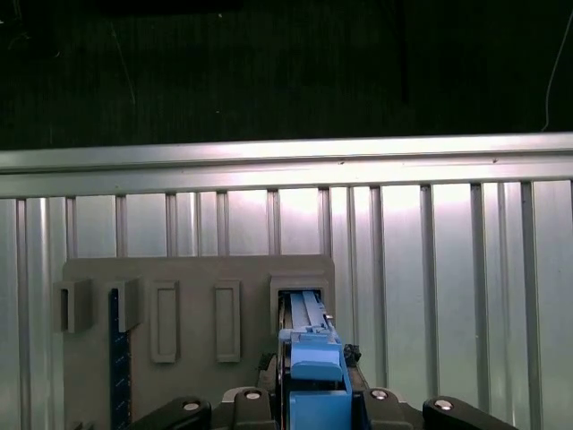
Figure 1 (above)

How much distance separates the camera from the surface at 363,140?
around 27 cm
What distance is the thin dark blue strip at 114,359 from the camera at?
around 24 cm
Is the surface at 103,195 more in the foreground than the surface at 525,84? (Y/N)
Y
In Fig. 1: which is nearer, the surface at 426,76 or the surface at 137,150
the surface at 137,150
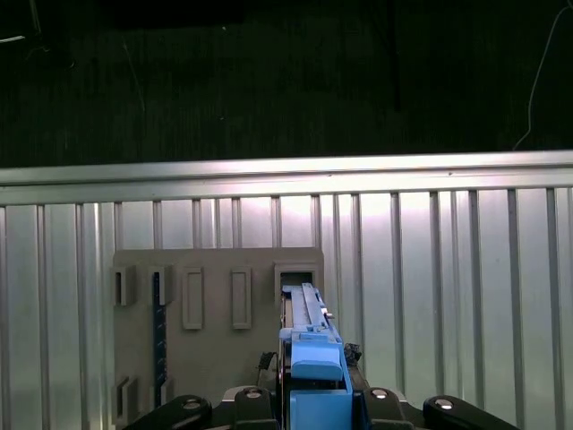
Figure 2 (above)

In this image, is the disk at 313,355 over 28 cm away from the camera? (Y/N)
N
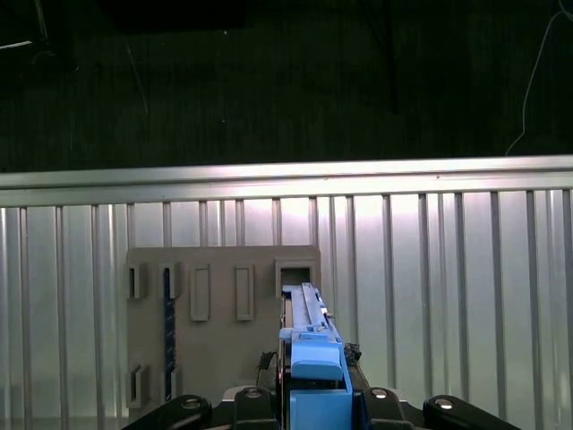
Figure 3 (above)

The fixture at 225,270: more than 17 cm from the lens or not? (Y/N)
Y
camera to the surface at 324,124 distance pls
around 121 cm
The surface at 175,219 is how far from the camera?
around 38 cm
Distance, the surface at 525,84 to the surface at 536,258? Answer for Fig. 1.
around 108 cm
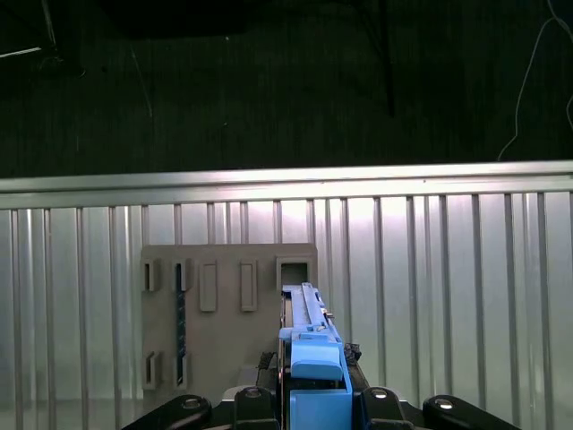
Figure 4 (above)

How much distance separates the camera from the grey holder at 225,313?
around 41 cm
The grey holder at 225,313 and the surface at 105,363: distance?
around 16 cm
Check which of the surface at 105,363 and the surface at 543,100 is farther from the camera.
the surface at 543,100
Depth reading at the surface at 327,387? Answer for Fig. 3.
around 12 cm
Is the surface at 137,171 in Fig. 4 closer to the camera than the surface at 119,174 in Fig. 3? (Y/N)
N
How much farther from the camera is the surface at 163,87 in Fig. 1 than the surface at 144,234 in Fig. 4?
66 cm
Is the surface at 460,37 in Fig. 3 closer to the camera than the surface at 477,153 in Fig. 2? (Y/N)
N
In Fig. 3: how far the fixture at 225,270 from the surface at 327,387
around 26 cm
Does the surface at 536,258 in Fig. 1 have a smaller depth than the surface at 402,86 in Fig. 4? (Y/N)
Y
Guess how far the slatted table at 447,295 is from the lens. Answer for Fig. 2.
around 35 cm
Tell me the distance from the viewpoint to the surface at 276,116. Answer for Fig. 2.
around 118 cm
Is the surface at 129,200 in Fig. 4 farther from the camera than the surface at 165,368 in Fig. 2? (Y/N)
Y
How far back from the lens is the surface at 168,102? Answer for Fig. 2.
around 118 cm
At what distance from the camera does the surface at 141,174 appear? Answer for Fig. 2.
around 35 cm
